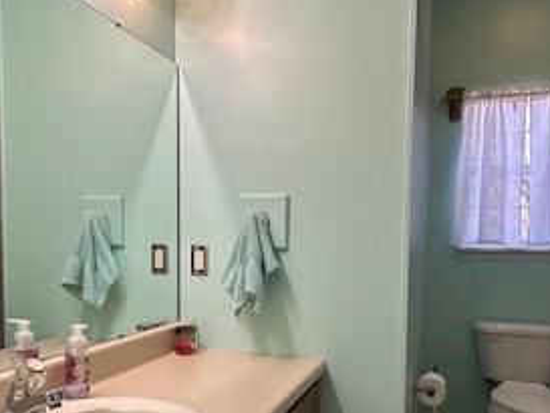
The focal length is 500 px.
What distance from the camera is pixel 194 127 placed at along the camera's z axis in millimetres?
1735

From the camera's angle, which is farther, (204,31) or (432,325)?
(432,325)

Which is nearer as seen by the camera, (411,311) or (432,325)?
(411,311)

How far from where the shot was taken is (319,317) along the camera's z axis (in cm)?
156

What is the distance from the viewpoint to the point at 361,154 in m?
1.56

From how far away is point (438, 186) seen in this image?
2.88m

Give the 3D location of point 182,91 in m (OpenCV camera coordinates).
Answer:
(-0.31, -0.37, 1.76)

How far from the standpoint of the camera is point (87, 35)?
57.0 inches

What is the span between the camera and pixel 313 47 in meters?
1.64

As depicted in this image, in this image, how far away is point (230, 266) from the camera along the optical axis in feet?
5.21

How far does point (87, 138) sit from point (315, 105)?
681 millimetres

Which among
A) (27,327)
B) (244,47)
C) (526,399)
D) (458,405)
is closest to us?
(27,327)

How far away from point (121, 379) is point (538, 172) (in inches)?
92.8

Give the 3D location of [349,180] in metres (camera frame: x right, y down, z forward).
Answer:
(0.23, -0.07, 1.57)

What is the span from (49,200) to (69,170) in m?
0.12

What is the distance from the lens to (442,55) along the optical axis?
9.63 ft

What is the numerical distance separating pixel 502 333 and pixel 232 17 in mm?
2015

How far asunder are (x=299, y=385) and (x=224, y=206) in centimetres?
67

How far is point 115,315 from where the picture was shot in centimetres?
144

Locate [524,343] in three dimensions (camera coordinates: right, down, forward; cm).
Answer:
(130, 73, 253)

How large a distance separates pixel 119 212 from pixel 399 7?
1.02 meters

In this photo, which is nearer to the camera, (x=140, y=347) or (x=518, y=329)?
(x=140, y=347)

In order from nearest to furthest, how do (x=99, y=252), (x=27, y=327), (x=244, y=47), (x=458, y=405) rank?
(x=27, y=327)
(x=99, y=252)
(x=244, y=47)
(x=458, y=405)
